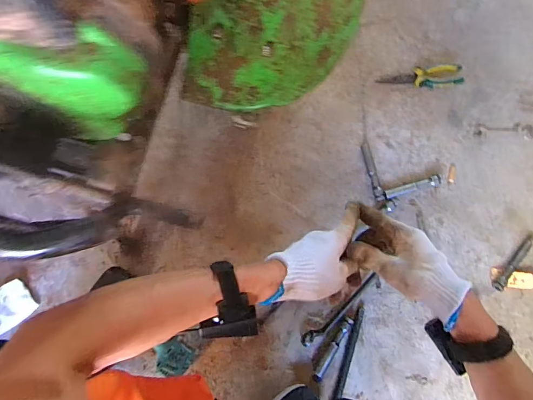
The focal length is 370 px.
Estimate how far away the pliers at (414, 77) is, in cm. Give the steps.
Edge pixels: (375, 82), (461, 75)
Real size parallel to the image plane: about 21.2 cm
Size in the image = sqrt((461 - 375)^2 + (82 - 75)^2) = 86 px
Distance = focal length * real size / size in the image = 370 * 21.2 / 86 = 91.2 cm
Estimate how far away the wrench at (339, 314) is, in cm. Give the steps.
Edge pixels: (302, 345), (377, 277)
Real size parallel to the image plane: about 21.9 cm
Size in the image = sqrt((377 - 302)^2 + (345 - 277)^2) = 101 px
Distance = focal length * real size / size in the image = 370 * 21.9 / 101 = 80.2 cm
